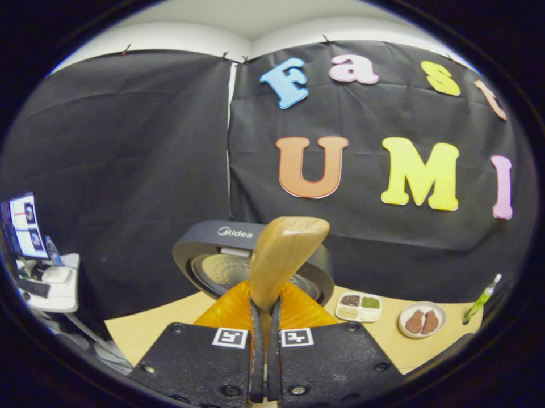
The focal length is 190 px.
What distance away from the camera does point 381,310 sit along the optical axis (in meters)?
0.411

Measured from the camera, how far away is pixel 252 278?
0.316ft

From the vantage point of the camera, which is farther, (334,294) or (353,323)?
(334,294)

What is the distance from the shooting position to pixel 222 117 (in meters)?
0.762

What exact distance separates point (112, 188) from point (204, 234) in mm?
956

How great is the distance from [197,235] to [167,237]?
977mm

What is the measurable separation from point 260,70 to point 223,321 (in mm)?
1087

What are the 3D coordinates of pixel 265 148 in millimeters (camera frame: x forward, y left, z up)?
(783, 30, 285)

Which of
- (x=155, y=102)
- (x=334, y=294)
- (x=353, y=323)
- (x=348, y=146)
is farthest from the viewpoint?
(x=155, y=102)

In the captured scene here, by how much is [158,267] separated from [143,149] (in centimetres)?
82.7

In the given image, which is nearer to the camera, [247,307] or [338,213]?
[247,307]

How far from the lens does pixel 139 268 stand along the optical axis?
2.688 feet

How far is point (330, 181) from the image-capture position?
0.703 m

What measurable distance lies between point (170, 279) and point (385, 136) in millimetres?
1494

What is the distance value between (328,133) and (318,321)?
2.472 feet

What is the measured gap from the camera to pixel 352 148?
650 millimetres

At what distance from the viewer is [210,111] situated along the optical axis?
76.1 centimetres

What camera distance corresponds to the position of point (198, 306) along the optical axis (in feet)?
1.532

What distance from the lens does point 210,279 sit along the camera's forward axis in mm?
260

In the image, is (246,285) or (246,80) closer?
(246,285)

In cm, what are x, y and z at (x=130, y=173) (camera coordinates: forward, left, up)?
(77.0, 78.8, 20.3)

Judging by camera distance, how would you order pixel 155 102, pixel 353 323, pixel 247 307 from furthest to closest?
pixel 155 102
pixel 247 307
pixel 353 323

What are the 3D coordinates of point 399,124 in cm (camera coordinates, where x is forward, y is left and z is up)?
(52.5, -51.4, 36.0)
